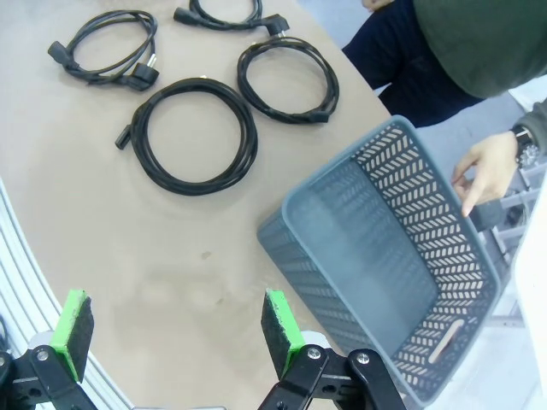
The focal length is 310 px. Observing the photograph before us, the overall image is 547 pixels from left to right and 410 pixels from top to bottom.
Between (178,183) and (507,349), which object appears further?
(507,349)

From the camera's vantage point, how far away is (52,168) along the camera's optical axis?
0.334m

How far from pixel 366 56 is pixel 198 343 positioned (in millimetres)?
800

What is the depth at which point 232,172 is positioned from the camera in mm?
397

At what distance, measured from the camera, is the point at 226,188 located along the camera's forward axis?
39.3cm

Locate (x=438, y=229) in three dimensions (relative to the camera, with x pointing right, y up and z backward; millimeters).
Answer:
(239, -26, -406)

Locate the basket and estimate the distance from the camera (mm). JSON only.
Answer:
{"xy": [342, 256], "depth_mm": 425}

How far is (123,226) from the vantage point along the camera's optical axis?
0.348 meters

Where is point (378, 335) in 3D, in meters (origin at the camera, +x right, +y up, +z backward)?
(0.155, -0.184, -0.417)

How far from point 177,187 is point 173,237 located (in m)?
0.061

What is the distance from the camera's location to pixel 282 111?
1.419ft

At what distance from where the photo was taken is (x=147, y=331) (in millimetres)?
329

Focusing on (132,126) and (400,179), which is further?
(400,179)

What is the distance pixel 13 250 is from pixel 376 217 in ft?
1.694

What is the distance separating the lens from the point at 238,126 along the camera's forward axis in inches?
16.55

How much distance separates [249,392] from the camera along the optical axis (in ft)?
1.136

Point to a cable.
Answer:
[192,131]

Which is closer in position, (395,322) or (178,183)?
(178,183)

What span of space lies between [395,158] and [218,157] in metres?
0.240
